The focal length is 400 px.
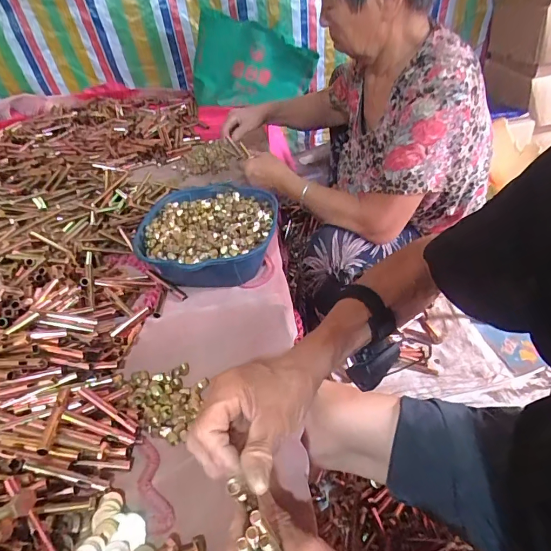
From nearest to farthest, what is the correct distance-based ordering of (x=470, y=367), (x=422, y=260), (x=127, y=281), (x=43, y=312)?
(x=422, y=260) < (x=43, y=312) < (x=127, y=281) < (x=470, y=367)

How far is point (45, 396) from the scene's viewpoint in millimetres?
467

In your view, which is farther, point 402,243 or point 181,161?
point 181,161

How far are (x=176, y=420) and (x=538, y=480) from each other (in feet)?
1.386

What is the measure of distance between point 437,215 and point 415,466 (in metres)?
0.507

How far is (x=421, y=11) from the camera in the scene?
2.081 feet

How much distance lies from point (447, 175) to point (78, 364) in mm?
644

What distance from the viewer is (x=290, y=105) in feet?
3.306

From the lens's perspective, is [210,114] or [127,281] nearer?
[127,281]

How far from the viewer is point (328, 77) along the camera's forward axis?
54.52 inches

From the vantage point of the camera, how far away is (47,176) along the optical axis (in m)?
0.951

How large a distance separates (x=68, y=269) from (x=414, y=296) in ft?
1.653

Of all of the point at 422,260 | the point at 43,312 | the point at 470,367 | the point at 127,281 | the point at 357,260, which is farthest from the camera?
the point at 470,367

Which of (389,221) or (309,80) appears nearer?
(389,221)

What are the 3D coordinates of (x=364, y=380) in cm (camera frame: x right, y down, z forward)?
(9.7, 11.4, 43.6)

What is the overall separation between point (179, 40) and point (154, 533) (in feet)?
4.308

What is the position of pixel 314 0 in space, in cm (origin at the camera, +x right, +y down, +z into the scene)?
(11.9, -83.2, 121.5)

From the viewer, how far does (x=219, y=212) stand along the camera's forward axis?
697 mm

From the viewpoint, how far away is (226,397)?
32.1 centimetres

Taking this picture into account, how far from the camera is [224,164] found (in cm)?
98.6

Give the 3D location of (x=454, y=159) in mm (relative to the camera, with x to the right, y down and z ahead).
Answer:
(303, -198, 681)

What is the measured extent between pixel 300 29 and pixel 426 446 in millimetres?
1261

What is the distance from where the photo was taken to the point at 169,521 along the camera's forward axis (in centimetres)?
38.3
